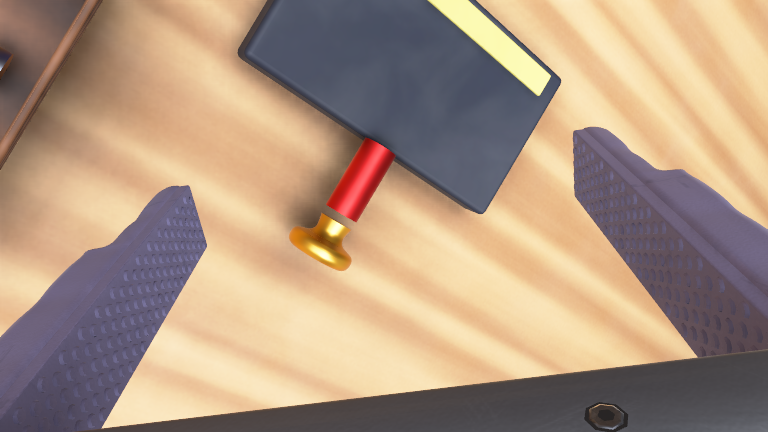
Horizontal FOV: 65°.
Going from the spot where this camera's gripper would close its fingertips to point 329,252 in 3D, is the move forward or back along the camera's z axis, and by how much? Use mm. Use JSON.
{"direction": "forward", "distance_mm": 45}

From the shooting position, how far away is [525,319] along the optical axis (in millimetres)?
356

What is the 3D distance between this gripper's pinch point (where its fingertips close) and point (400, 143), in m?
0.070

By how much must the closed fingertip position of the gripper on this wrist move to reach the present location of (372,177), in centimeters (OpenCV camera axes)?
(-0.5, -0.8, 5.3)

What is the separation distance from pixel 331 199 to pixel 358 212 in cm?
1.3

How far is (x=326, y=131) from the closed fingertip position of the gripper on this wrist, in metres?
0.079

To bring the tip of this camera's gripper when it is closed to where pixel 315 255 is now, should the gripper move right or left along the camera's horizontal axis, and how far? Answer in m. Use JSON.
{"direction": "left", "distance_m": 0.028}

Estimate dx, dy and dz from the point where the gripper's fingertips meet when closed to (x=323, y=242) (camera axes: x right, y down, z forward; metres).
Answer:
(-0.025, 0.020, 0.047)

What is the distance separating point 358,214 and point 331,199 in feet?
0.044

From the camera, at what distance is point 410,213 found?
30.6 cm

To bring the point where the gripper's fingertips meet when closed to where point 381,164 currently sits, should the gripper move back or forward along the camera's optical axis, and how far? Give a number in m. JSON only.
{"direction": "forward", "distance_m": 0.053}

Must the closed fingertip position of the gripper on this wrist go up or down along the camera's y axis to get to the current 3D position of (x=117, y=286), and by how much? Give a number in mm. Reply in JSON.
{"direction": "down", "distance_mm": 26}

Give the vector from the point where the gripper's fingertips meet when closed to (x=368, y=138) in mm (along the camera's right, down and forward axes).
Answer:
(-6, -25, 55)

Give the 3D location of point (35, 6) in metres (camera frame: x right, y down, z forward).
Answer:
(-0.124, -0.075, 0.217)

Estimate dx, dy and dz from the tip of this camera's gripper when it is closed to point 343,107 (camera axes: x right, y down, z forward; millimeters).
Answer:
(-17, -37, 50)

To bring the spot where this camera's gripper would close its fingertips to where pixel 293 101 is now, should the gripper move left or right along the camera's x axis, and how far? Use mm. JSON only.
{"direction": "left", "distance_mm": 39}

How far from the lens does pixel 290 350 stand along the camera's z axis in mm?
295

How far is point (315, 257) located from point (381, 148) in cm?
5.4

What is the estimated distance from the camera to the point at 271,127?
26.6cm

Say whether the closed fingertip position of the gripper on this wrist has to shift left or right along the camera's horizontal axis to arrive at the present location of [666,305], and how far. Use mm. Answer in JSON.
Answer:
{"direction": "right", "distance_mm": 65}
